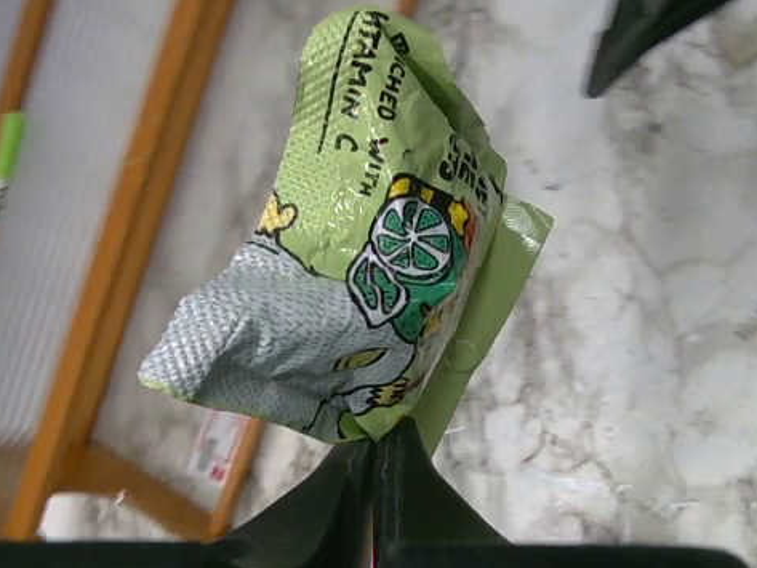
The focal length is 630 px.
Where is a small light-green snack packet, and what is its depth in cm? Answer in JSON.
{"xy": [375, 284], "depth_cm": 11.1}
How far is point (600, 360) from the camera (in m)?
0.398
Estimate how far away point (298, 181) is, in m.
0.110
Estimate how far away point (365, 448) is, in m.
0.119
